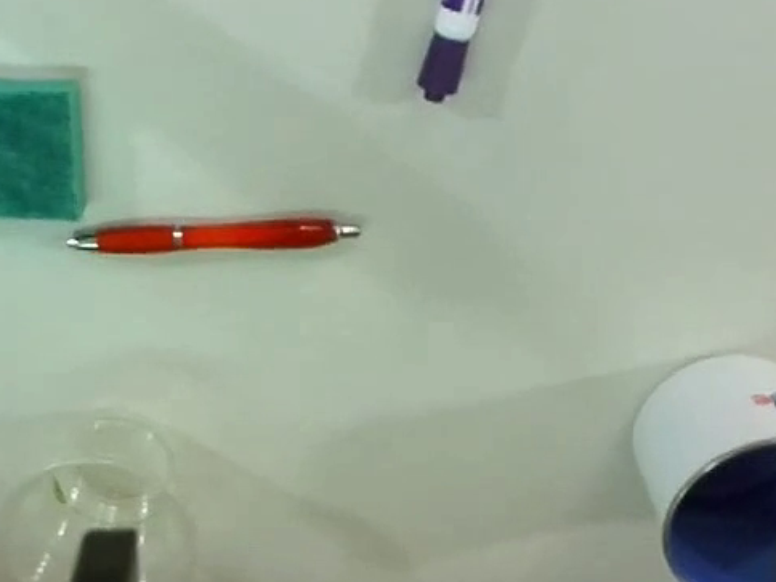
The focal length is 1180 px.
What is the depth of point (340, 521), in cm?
64.6
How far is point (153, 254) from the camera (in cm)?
55.5
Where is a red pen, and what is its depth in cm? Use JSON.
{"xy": [217, 238], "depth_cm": 54.6}
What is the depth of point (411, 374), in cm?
59.3
